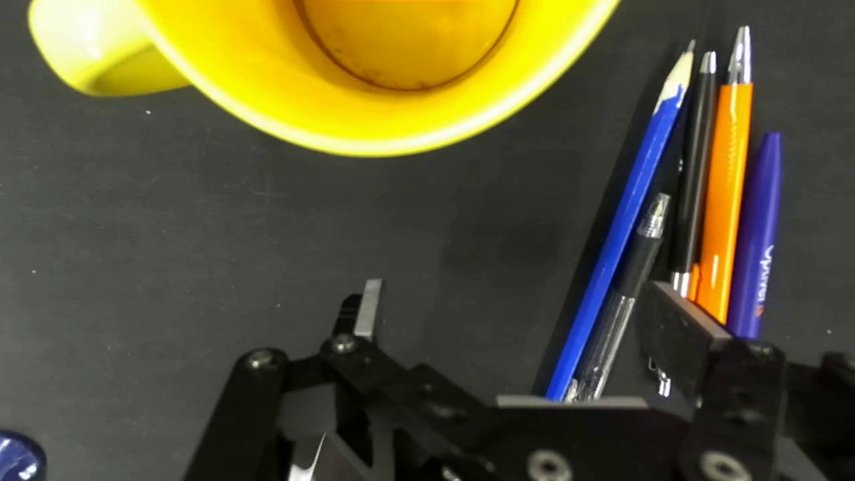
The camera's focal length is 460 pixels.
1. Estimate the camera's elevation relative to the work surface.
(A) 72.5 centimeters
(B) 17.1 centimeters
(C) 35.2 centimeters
B
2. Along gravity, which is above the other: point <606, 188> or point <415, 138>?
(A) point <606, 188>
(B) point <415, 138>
B
